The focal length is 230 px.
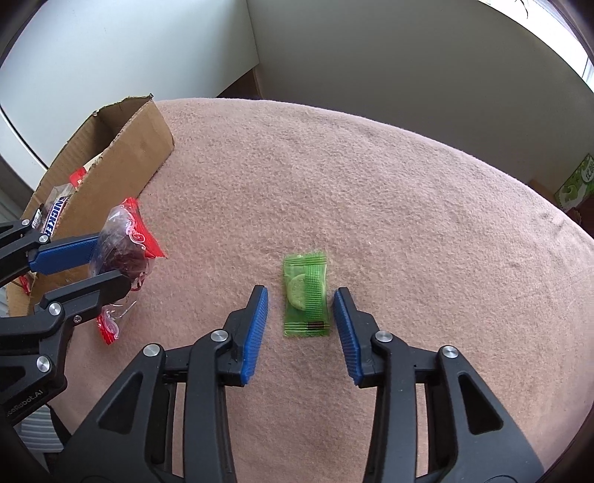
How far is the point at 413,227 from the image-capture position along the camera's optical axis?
138mm

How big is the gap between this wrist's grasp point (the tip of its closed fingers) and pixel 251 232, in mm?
53

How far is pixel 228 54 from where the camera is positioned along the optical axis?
1.442 ft

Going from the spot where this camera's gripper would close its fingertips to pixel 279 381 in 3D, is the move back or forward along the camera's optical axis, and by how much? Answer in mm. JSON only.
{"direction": "back", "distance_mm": 24}

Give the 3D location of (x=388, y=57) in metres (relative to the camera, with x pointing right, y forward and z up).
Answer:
(0.228, 0.412, 0.447)

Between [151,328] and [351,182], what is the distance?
0.567 ft

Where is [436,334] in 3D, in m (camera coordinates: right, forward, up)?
(0.081, 0.108, -0.059)

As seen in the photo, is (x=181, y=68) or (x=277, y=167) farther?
(x=181, y=68)

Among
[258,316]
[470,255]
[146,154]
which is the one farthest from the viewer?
[146,154]

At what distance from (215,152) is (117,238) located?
0.394ft

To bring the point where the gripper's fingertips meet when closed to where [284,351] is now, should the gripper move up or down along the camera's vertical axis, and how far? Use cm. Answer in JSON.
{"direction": "down", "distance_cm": 2.7}

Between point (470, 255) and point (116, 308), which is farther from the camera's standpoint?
point (470, 255)

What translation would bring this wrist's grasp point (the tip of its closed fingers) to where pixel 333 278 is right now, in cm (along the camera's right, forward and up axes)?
(1.9, 0.0, 1.1)

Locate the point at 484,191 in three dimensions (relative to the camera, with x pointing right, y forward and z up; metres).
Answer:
(0.160, 0.146, 0.038)

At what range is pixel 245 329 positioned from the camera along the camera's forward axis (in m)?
0.083

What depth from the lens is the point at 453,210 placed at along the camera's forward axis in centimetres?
14.1

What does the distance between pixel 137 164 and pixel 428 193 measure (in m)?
0.241

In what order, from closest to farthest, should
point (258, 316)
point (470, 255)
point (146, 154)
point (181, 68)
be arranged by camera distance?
point (258, 316)
point (470, 255)
point (146, 154)
point (181, 68)

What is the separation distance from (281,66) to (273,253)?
668mm

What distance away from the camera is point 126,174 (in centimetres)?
15.0

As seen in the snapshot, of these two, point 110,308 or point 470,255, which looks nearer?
point 110,308

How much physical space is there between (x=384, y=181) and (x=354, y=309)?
10.1cm

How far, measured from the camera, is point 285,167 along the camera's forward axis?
6.62 inches

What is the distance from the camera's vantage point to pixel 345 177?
0.161 meters

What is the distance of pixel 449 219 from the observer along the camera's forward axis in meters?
0.138

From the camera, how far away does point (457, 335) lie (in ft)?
0.344

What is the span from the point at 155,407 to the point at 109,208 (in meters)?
0.171
